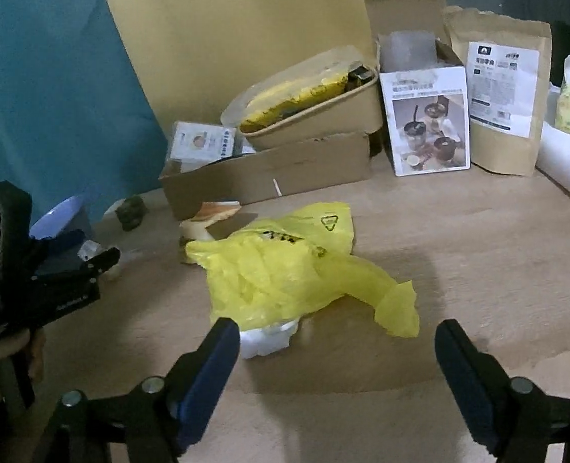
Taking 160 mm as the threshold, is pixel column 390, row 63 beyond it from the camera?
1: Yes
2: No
1
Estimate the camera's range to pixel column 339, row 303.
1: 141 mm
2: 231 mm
2
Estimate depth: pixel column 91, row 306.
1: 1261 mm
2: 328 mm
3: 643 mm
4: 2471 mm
2
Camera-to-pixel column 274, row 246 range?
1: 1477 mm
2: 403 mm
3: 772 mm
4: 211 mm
4
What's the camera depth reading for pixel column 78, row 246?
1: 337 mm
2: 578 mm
1
